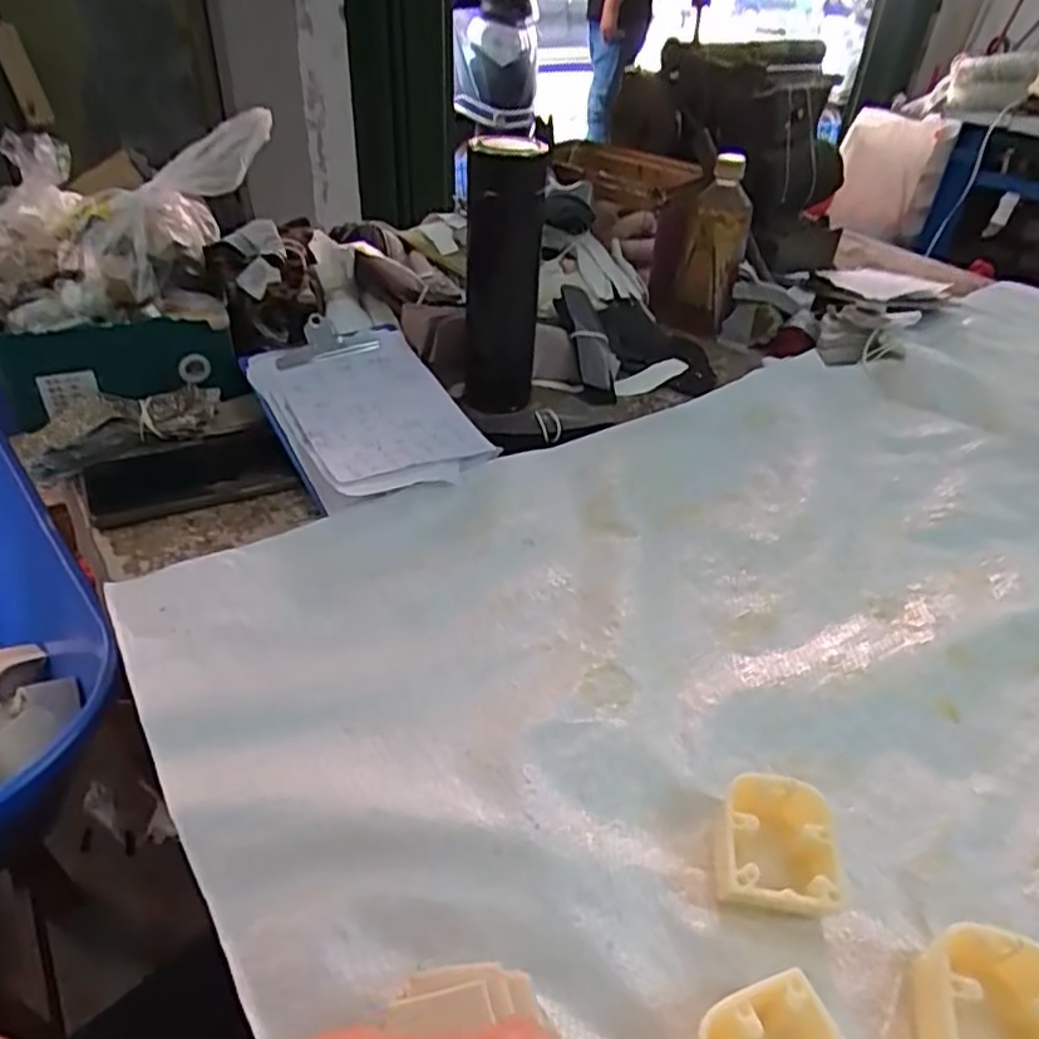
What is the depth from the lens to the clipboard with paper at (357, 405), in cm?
60.3
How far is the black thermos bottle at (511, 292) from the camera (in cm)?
66.9
